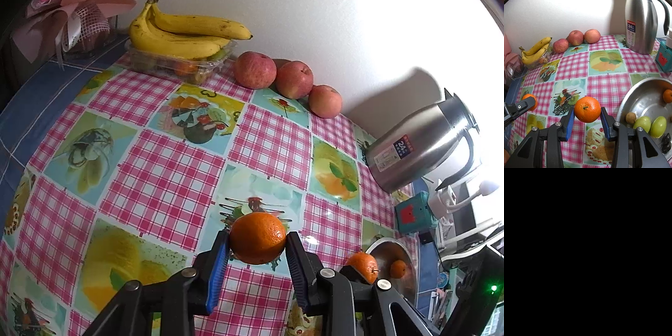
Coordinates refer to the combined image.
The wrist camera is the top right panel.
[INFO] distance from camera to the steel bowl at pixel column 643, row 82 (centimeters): 15.3
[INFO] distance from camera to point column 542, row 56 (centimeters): 31.2
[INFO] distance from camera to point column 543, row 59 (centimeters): 33.3
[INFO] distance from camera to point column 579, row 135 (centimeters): 16.3
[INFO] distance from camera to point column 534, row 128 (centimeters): 5.9
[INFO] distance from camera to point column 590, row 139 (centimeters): 15.4
